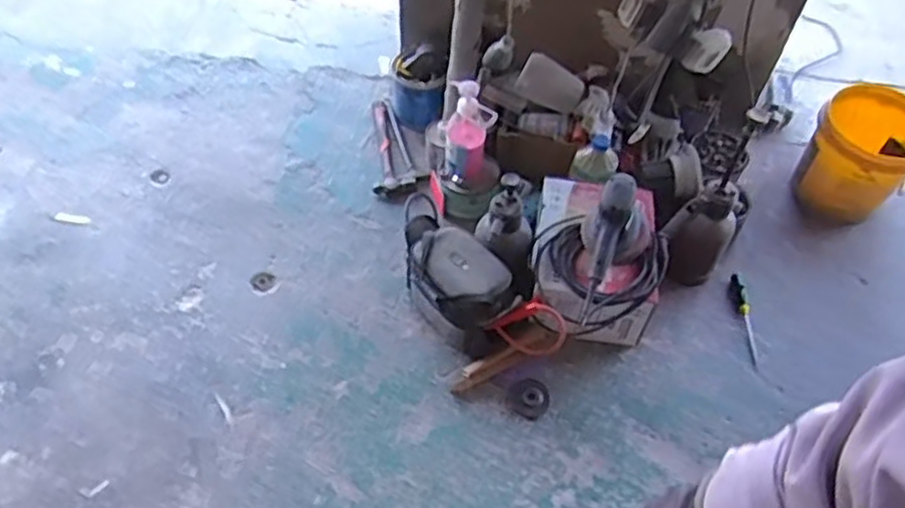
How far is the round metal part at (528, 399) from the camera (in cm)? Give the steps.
Edges: (506, 399), (550, 399)
Physical span: about 9.2 cm
Span in the image = 550 - 506 = 44 px
Focal length: about 720 px
Distance = focal length * physical span / span in the image = 720 * 9.2 / 44 = 150.5 cm
